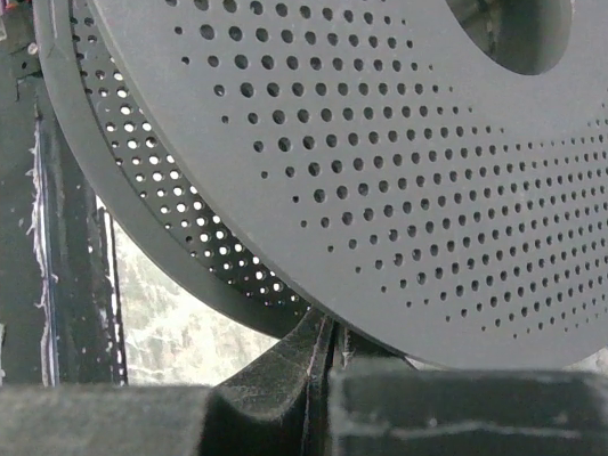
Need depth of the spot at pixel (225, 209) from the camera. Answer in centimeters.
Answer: 8.1 centimeters.
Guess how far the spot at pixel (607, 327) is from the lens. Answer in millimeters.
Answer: 123 millimeters.
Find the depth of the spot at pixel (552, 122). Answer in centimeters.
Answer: 12.3 centimeters.
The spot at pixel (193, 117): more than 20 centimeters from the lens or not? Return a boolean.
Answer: False
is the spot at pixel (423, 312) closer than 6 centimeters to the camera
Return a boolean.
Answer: False
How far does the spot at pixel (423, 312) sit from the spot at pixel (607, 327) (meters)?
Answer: 0.065 meters.
